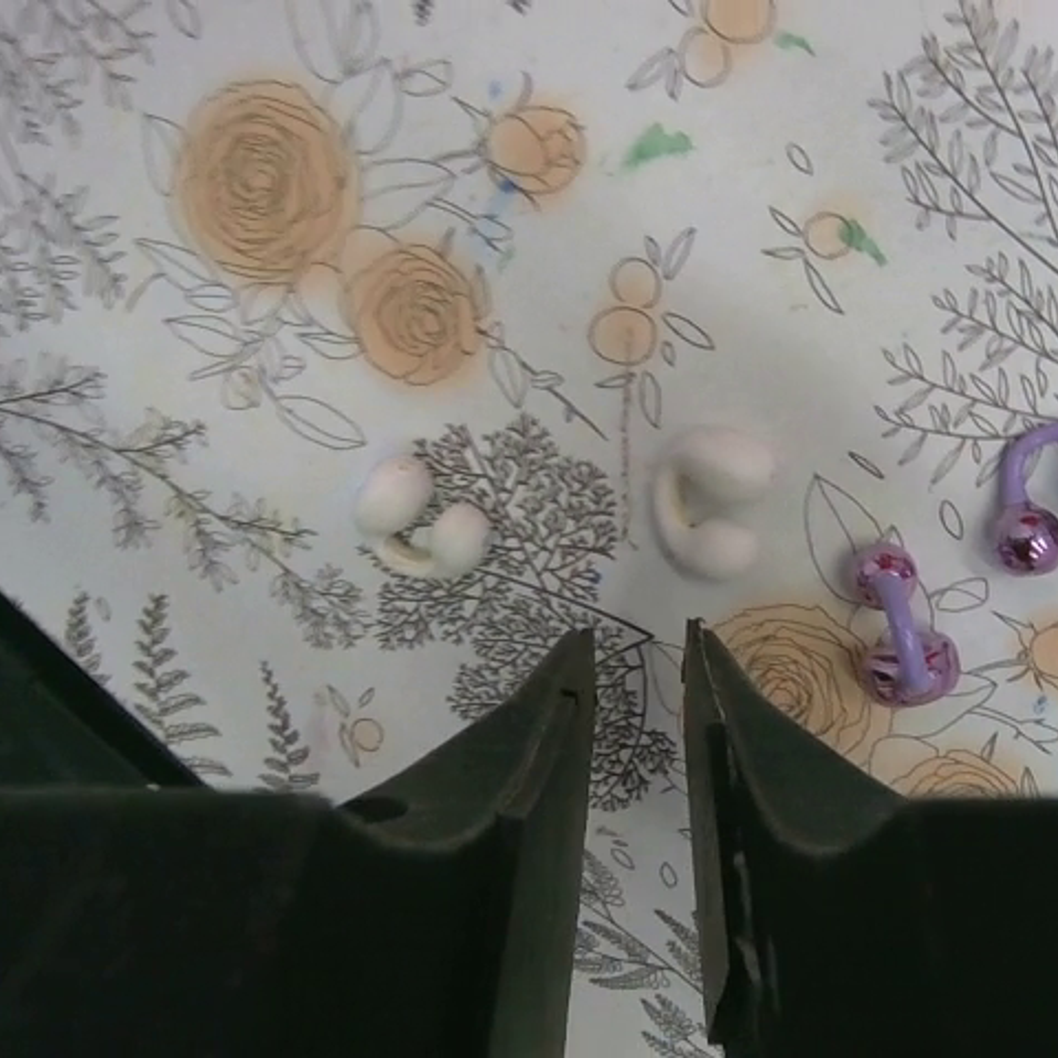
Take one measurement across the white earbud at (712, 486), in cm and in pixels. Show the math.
Actual size ≈ 2.9 cm
Edge pixels: (696, 574), (723, 428)
Size in pixels = √((723 − 696)² + (574 − 428)²) = 148 px
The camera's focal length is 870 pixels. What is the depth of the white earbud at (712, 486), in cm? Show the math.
Depth = focal length × actual size ÷ size in pixels = 870 × 2.9 ÷ 148 = 17.0 cm
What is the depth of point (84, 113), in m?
0.18
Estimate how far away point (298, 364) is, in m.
0.18
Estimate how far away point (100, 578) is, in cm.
19.4
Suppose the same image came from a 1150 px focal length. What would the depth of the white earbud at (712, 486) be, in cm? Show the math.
Depth = focal length × actual size ÷ size in pixels = 1150 × 2.9 ÷ 148 = 22.5 cm
